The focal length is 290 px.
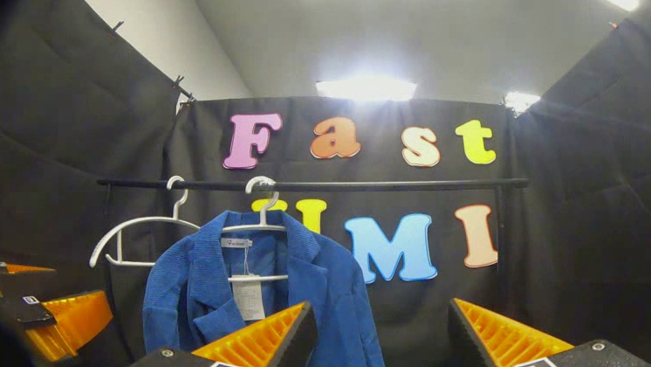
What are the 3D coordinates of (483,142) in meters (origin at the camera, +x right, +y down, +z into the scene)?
(0.732, -0.218, 1.147)

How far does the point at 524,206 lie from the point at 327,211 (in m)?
0.819

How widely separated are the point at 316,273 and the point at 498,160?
1.066 m

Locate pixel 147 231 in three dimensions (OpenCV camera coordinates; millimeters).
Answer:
(-785, 234, 1013)

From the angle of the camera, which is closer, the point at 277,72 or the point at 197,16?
the point at 197,16

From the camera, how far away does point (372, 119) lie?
131.8cm

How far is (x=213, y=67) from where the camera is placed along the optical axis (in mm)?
2421

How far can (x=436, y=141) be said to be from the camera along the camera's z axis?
120.0 centimetres

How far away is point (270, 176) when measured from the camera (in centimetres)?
124.1

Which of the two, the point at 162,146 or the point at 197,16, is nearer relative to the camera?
the point at 162,146

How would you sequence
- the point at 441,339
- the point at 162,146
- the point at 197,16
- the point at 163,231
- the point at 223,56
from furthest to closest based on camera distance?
the point at 223,56 → the point at 197,16 → the point at 162,146 → the point at 163,231 → the point at 441,339

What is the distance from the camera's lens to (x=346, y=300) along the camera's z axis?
0.489 metres

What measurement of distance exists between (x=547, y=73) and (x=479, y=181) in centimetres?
314.6

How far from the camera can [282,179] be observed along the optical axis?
4.030 feet

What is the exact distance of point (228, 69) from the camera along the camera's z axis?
268.6cm

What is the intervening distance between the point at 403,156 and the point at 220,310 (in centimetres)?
103.5

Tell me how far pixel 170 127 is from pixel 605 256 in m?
1.995

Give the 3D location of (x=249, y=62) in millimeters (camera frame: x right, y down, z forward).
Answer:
(-896, -1461, 2717)

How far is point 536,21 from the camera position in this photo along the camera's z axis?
154.4 cm

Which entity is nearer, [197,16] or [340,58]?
[197,16]

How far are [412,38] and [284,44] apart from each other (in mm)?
1247

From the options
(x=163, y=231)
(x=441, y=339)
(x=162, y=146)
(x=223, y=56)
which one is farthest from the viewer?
(x=223, y=56)

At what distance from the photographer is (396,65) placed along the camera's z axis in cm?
261.9
